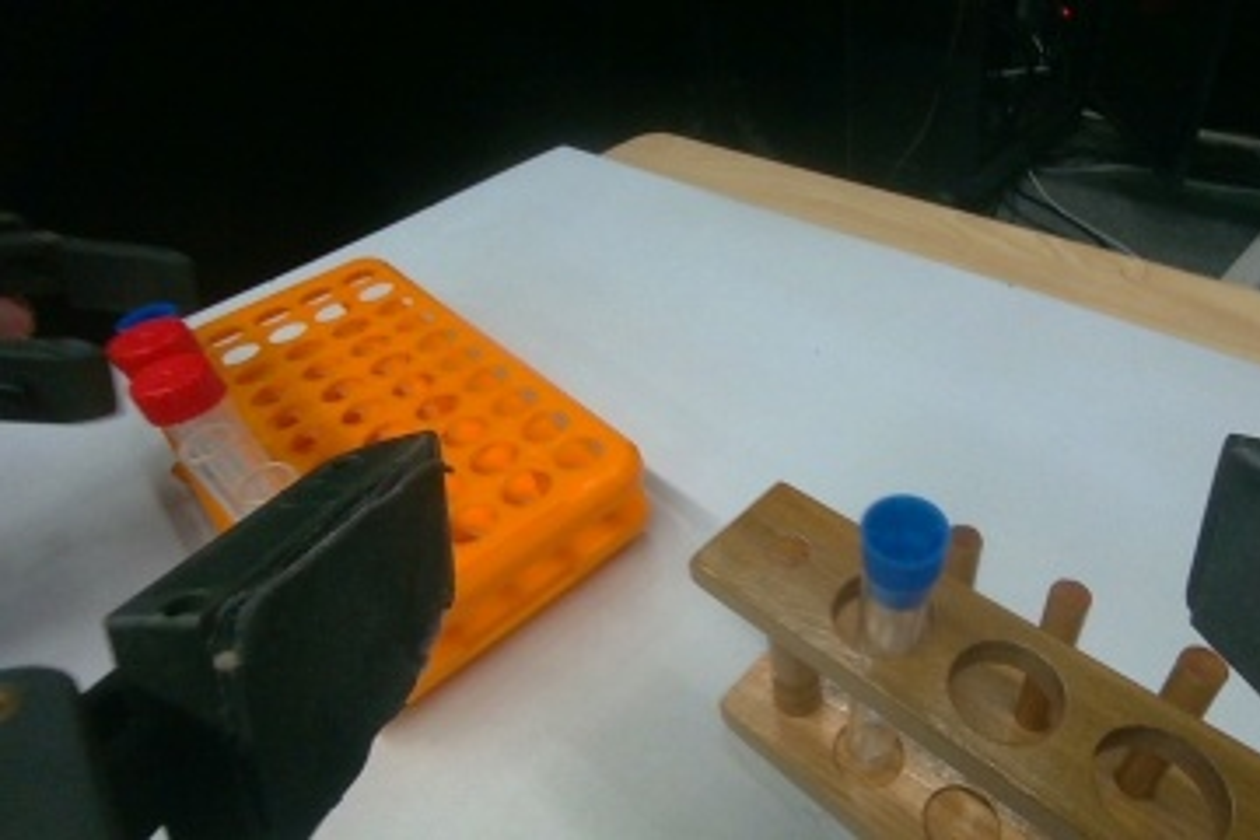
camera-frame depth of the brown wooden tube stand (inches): 6
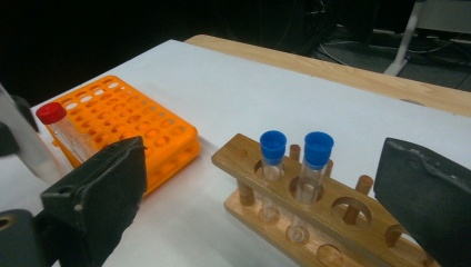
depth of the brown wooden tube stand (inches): 5
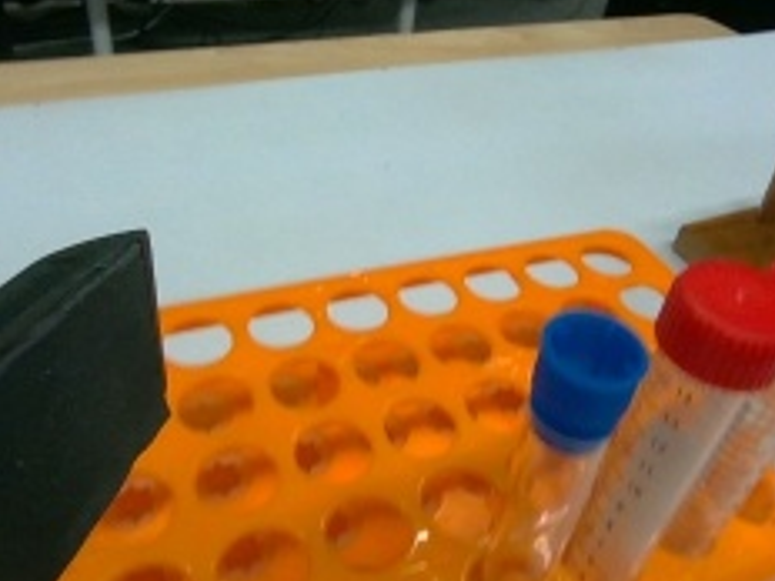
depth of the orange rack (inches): 6
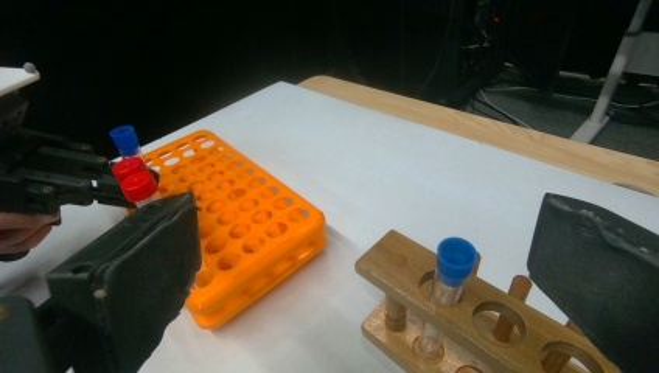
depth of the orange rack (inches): 11
